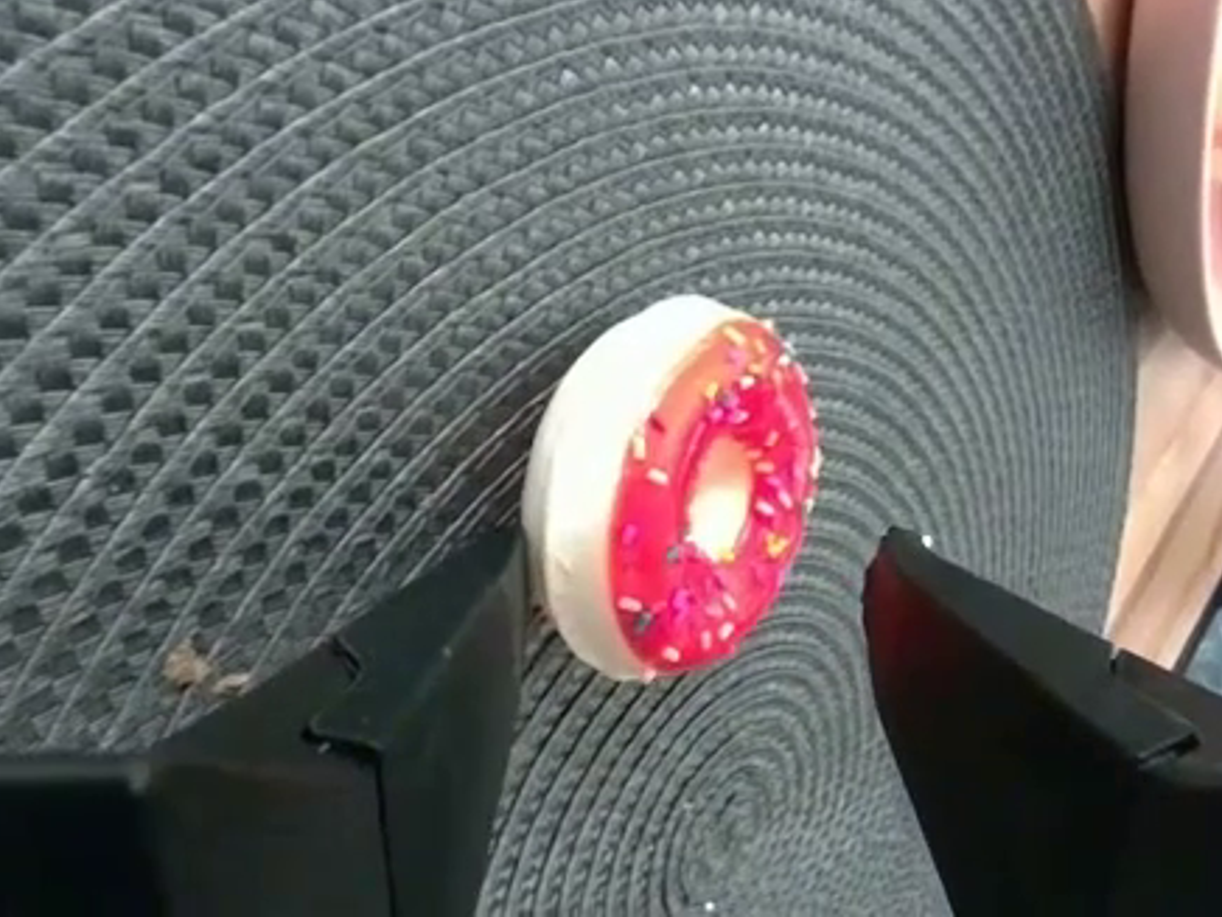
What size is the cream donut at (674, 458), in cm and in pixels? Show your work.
Physical size ≈ 4.6 cm
Opposite edges: (594, 666), (742, 312)
Apparent size = sqrt((742 - 594)^2 + (666 - 312)^2) = 384 px
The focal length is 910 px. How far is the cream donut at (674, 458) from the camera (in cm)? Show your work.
Distance = focal length * physical size / apparent size = 910 * 4.6 / 384 = 10.9 cm
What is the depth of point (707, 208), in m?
0.130
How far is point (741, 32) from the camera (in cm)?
12.7
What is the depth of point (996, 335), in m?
0.201
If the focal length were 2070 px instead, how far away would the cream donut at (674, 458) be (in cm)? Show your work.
Distance = focal length * physical size / apparent size = 2070 * 4.6 / 384 = 24.8 cm
